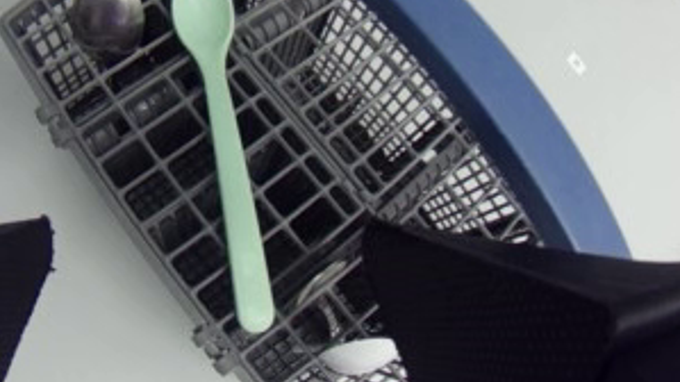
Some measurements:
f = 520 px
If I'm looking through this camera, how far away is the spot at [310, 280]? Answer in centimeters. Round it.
18 cm
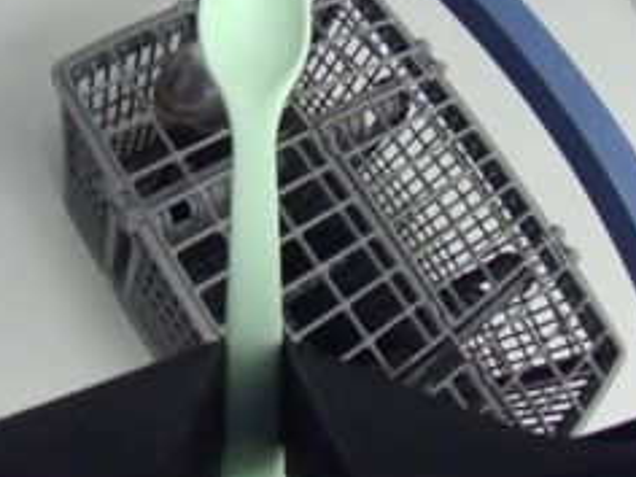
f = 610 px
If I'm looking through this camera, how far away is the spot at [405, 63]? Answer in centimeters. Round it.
25 cm
